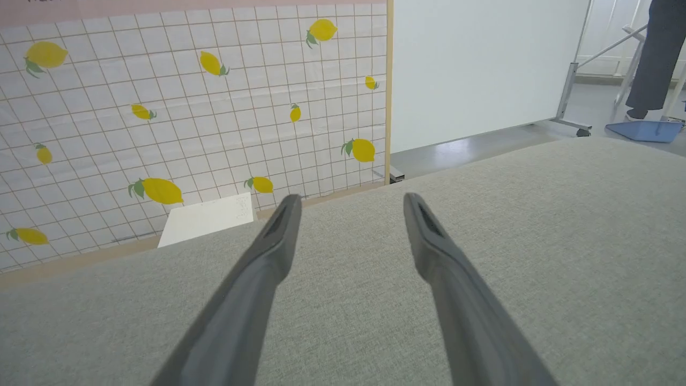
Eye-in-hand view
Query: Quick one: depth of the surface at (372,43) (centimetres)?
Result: About 71.9 cm.
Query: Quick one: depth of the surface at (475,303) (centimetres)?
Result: About 7.4 cm.
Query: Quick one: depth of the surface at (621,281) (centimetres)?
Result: About 19.2 cm.
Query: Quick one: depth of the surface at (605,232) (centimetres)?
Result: About 23.8 cm.
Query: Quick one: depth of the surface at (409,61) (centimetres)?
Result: About 97.1 cm.
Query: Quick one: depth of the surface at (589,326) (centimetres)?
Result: About 16.5 cm.
